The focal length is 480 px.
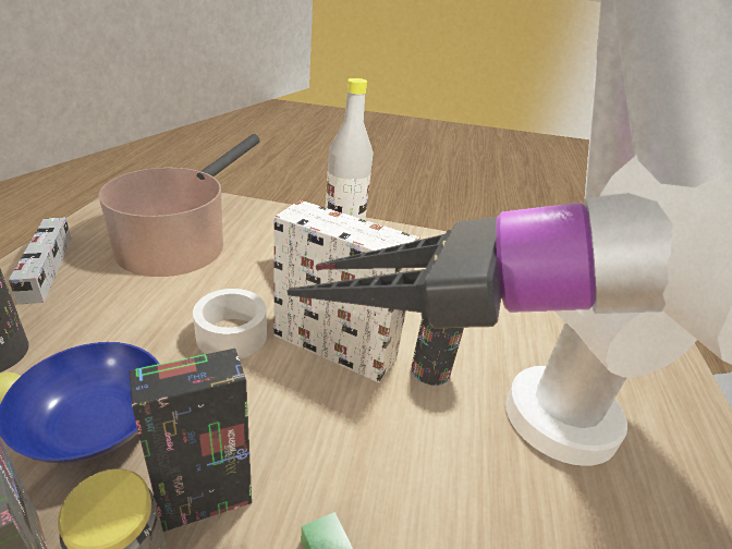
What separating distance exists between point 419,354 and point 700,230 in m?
0.396

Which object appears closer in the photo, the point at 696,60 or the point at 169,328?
the point at 696,60

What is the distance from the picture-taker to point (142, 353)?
57.3 centimetres

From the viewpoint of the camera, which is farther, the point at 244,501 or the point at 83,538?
the point at 244,501

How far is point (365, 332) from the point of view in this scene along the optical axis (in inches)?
24.02

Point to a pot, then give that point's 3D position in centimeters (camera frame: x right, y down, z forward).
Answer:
[168, 233], at (-31.5, -6.5, 74.1)

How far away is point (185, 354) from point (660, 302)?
54.9 cm

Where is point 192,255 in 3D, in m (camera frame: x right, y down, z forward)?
(-0.293, -0.032, 0.786)

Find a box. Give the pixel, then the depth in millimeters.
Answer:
[194, 435], 392 millimeters

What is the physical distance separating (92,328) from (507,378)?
1.931 feet

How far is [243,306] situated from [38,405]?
0.929 ft

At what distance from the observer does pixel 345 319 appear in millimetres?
615

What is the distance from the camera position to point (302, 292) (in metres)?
0.369

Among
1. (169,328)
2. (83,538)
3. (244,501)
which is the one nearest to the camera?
(83,538)

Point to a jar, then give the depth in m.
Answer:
(111, 514), 0.358 m

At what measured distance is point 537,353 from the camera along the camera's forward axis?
73.1cm

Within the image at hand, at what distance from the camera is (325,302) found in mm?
616

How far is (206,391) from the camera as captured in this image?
372mm

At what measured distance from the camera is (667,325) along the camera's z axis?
47.5cm

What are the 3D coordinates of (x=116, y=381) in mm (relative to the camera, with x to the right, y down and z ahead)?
(-312, 134, 574)
